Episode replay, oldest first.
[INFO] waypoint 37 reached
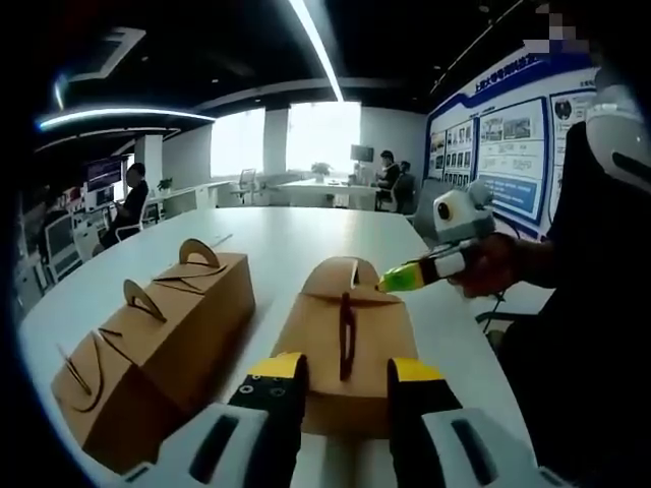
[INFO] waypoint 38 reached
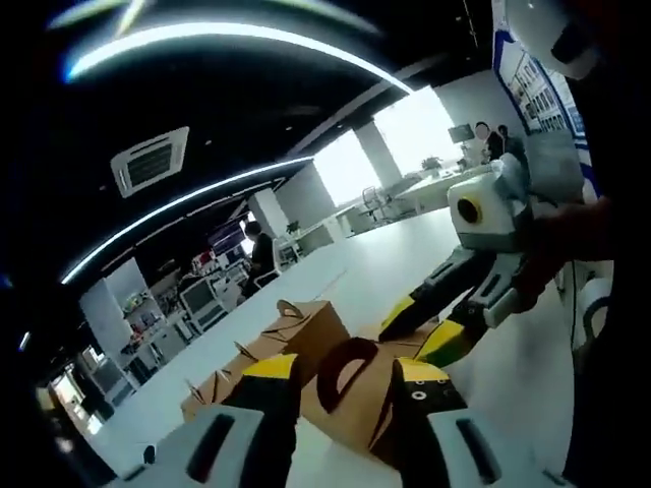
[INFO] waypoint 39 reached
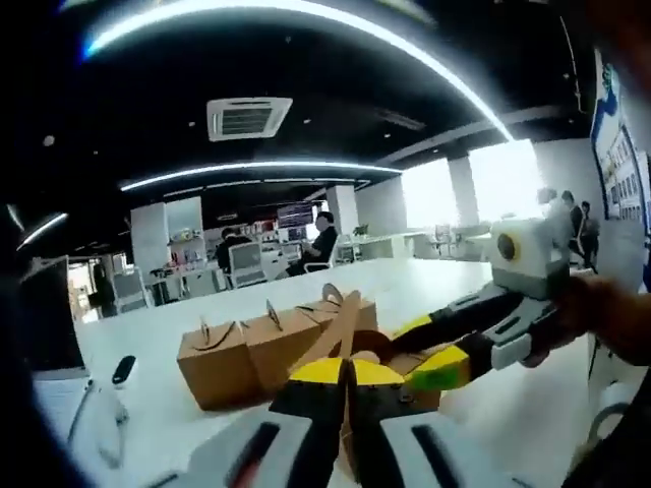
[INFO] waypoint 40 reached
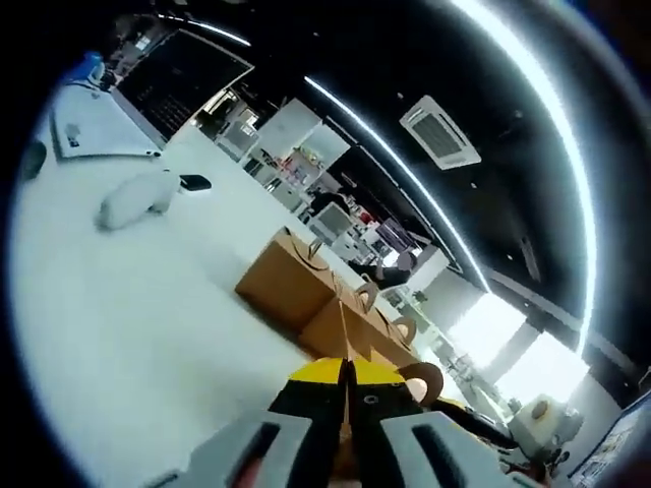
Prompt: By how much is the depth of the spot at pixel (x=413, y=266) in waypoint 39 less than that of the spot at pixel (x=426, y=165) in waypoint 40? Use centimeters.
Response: 210.4cm

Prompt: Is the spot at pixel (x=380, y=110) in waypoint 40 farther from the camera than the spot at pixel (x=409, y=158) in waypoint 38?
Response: no

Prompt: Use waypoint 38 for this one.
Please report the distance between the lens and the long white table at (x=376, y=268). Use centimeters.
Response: 59.8cm

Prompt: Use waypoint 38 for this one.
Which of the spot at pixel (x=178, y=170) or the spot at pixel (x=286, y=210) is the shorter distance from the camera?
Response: the spot at pixel (x=178, y=170)

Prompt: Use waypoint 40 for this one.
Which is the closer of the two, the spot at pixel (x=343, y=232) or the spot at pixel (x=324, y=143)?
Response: the spot at pixel (x=343, y=232)

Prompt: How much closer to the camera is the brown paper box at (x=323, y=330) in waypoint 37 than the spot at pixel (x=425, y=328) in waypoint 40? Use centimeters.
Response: 367.6cm

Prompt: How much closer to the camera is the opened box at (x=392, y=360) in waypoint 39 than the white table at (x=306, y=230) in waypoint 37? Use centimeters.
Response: 47.2cm

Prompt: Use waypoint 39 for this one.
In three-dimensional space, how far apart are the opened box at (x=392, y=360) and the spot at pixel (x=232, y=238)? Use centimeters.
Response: 274.2cm

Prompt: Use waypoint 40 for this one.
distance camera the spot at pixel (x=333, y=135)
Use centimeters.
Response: 365.1cm

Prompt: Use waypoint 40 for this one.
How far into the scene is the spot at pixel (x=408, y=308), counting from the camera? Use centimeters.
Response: 400.7cm

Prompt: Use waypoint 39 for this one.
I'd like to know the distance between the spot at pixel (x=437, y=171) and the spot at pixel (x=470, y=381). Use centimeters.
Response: 503.2cm

